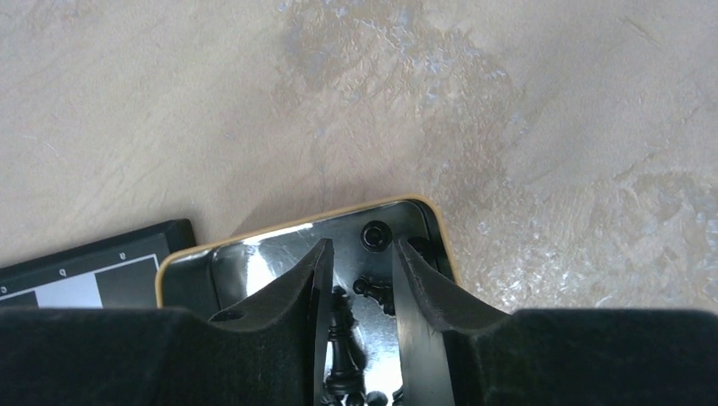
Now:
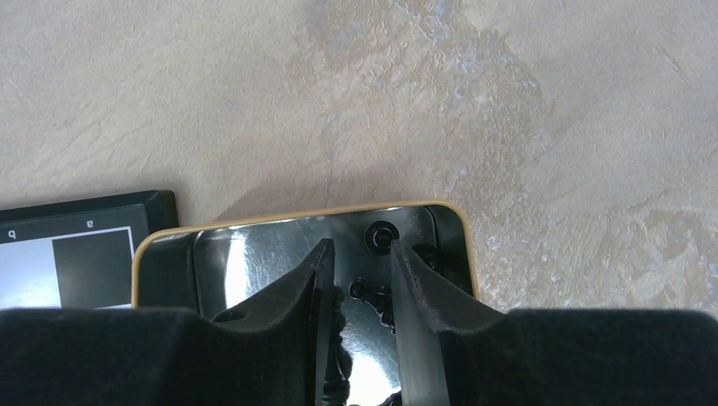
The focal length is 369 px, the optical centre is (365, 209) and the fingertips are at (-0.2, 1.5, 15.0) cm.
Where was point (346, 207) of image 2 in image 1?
[337, 210]
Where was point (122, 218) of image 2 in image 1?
[148, 248]
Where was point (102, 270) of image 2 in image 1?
[138, 295]
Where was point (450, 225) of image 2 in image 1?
[432, 217]
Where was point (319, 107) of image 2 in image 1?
[306, 126]
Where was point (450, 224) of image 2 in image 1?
[432, 216]
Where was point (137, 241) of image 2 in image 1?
[160, 264]
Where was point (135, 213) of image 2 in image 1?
[158, 242]
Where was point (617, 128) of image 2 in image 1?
[591, 101]
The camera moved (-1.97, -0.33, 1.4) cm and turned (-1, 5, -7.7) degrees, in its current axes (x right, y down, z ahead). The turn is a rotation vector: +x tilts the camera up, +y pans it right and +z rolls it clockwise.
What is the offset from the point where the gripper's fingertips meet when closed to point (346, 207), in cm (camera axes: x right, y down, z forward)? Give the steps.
Match in image 1: (337, 210)
Lens distortion: small
Without the rotation = (337, 210) rotated by (1, -5, 7.7) degrees = (305, 198)
Parallax in x = 305 - 346 = -41 px
Pixels from centre = 305 - 365 = -60 px
Depth = (focal length * move right - pixels from centre * move ahead) / parallax = (369 * (-1.97) - (-60) * 1.4) / (-41) = (-726.93 - (-84)) / (-41) = -642.93 / (-41) = 15.7 cm
Right of the camera = (x - centre x) * depth / focal length = (346 - 365) * 15.7 / 369 = -0.8 cm
Down from the camera = (y - centre y) * depth / focal length = (207 - 209) * 15.7 / 369 = -0.1 cm
Offset = (right, down, depth) - fingertips = (-0.8, -0.1, 15.7) - (-0.2, 1.5, 15.0) = (-0.6, -1.6, 0.7) cm
Between the fingers? no
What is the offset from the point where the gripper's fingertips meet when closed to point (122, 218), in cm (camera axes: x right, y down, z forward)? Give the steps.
Match in image 1: (148, 248)
Lens distortion: small
Without the rotation = (148, 248) rotated by (1, -5, 7.7) degrees = (99, 210)
Parallax in x = 99 - 122 = -23 px
Pixels from centre = 99 - 365 = -266 px
Depth = (focal length * move right - pixels from centre * move ahead) / parallax = (369 * (-1.97) - (-266) * 1.4) / (-23) = (-726.93 - (-372.4)) / (-23) = -354.53 / (-23) = 15.4 cm
Right of the camera ≈ -10.3 cm
Down from the camera ≈ 0.4 cm
Offset = (right, down, depth) - fingertips = (-10.3, 0.4, 15.4) - (-0.2, 1.5, 15.0) = (-10.1, -1.1, 0.4) cm
Between the fingers? no
